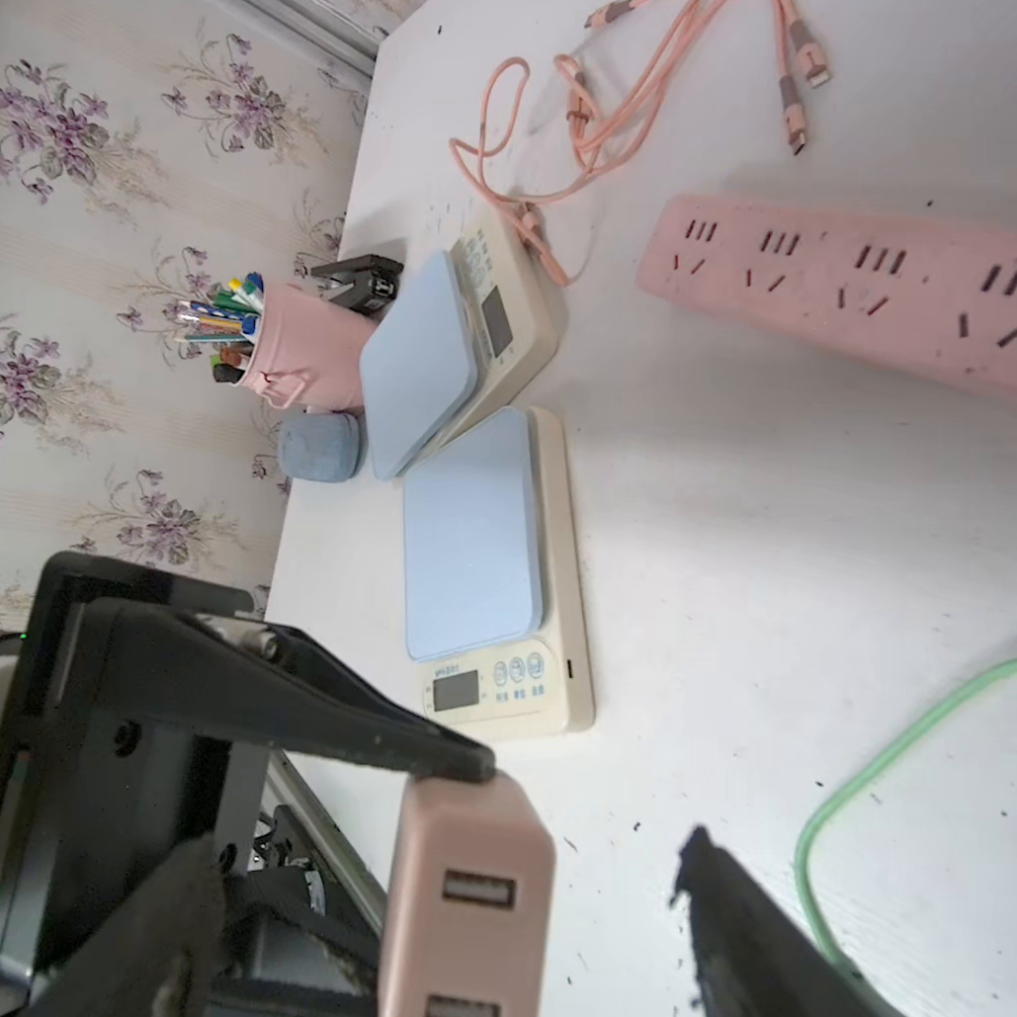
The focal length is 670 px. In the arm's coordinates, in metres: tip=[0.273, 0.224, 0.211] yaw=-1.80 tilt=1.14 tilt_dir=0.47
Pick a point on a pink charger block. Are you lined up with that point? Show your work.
Pink charger block: pixel (464, 942)
Spot straight below the gripper: (558, 867)
Gap right in the picture ≈ -0.012 m
Gap up in the picture ≈ -0.012 m
Picture right, in the arm's axes = (cos(yaw), sin(yaw)) = (cos(-1.80), sin(-1.80)) = (-0.227, -0.974)
Picture up, in the arm's axes = (-sin(yaw), cos(yaw)) = (0.974, -0.227)
Move = gap right * picture right + gap up * picture up = -0.012 * (-0.227, -0.974) + (-0.012) * (0.974, -0.227) = (-0.009, 0.014) m
Target = tip + move = (0.273, 0.224) + (-0.009, 0.014) = (0.264, 0.238) m
Distance to move = sqrt((-0.009)^2 + 0.014^2) = 0.017 m
Lined up (within 0.02 m)? 0.017 < 0.02, so yes
